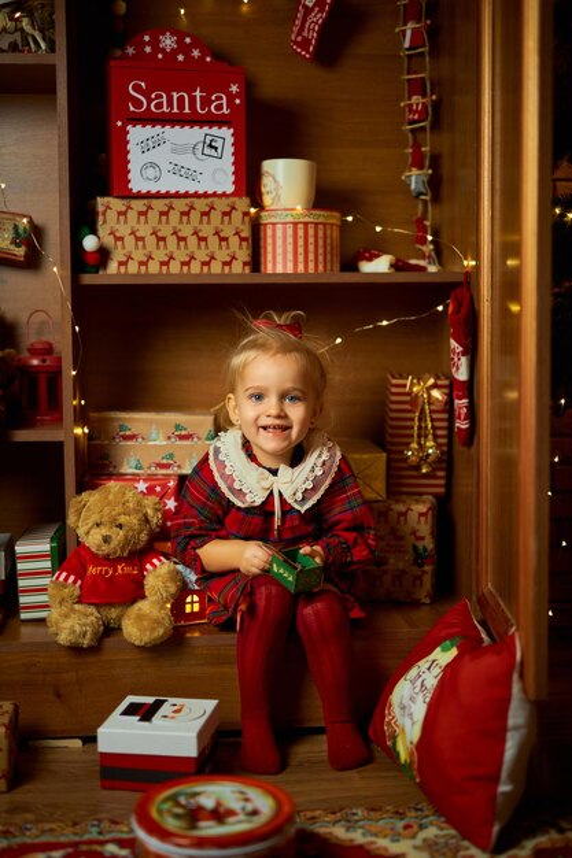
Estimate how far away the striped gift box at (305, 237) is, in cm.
214.3
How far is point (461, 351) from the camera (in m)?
2.072
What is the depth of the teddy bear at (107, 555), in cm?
195.8
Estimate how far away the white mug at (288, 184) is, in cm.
216.6
